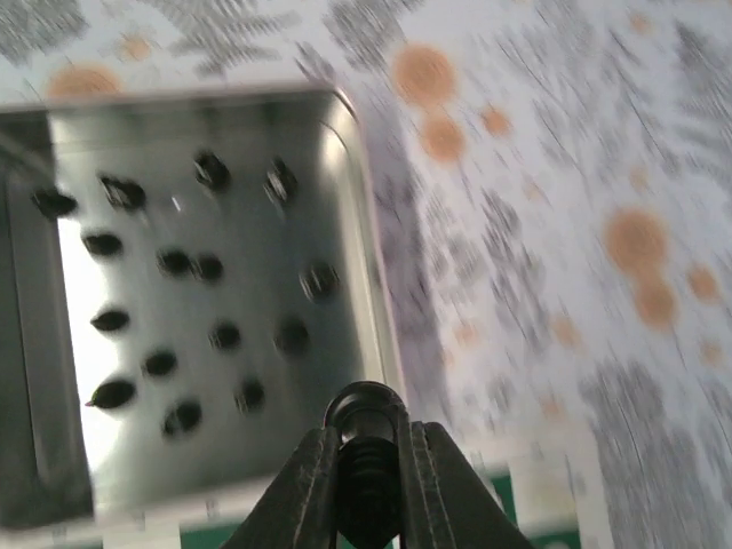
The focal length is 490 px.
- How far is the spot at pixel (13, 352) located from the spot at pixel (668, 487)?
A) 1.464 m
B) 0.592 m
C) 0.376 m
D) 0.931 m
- C)
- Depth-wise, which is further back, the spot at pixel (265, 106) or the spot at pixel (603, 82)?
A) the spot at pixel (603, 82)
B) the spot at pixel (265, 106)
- A)
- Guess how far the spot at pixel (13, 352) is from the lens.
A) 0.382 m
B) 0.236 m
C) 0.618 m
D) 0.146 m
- B)
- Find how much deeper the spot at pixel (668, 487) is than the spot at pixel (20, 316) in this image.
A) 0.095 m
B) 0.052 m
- B)
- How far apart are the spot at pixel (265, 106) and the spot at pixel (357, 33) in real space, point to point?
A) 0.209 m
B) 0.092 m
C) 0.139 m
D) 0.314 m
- B)
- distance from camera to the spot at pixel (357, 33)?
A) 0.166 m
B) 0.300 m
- B)
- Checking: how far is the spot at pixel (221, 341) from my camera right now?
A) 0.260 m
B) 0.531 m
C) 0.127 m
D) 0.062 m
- A)
